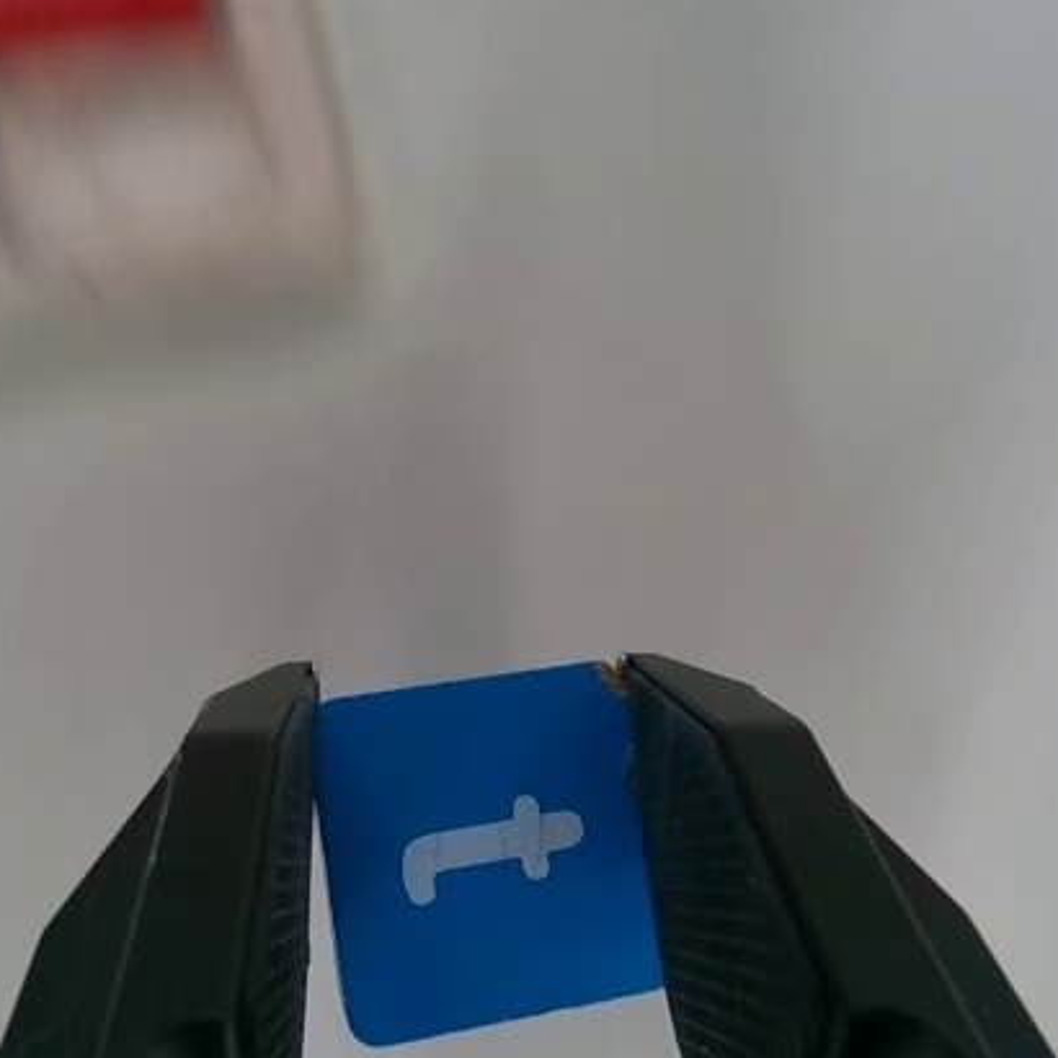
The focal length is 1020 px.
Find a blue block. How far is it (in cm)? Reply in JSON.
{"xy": [463, 790], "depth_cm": 9.5}
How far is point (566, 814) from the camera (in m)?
0.096
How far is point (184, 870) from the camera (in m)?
0.066
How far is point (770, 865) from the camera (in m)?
0.065
